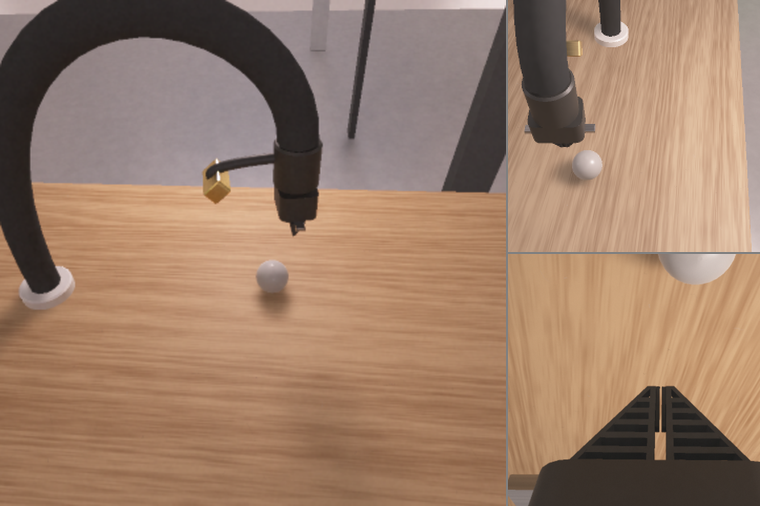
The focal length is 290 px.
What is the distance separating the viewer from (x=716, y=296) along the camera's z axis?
0.248 m

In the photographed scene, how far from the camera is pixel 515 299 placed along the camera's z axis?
273 mm

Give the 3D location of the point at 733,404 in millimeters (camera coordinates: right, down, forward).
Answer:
(123, 30, 348)

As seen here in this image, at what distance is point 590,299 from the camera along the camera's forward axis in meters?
0.265

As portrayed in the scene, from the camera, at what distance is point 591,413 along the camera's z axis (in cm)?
38.5

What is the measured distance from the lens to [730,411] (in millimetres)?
357

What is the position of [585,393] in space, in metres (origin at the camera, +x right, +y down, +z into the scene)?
(-0.058, 0.016, 0.357)

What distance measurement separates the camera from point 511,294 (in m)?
0.270

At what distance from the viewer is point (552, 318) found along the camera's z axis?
0.284m

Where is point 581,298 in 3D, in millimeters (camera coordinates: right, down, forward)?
(-48, -76, 265)

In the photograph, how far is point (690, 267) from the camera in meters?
0.177

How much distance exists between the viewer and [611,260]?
0.236 metres
